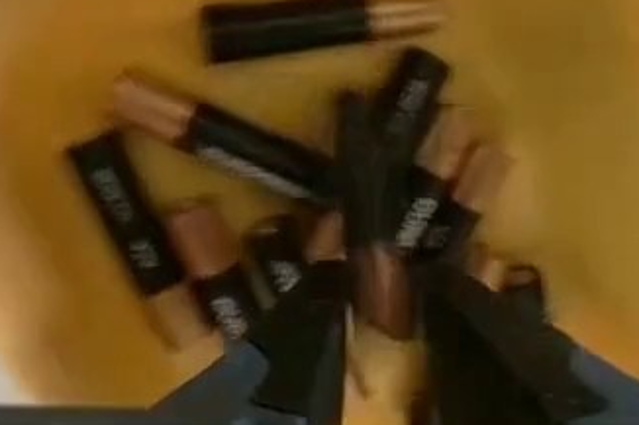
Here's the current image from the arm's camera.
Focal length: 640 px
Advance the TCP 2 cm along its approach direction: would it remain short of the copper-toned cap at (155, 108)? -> No.
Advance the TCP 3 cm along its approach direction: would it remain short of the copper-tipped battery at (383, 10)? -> No.
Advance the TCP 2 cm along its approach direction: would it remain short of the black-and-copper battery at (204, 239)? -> No.
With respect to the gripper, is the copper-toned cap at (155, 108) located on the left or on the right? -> Left, as far as I can tell.
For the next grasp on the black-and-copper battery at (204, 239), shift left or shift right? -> Looks like left.
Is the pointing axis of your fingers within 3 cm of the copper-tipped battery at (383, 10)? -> No.
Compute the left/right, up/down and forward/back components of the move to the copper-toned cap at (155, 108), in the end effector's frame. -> Go 3.6 cm to the left, 3.0 cm up and 0.9 cm forward.
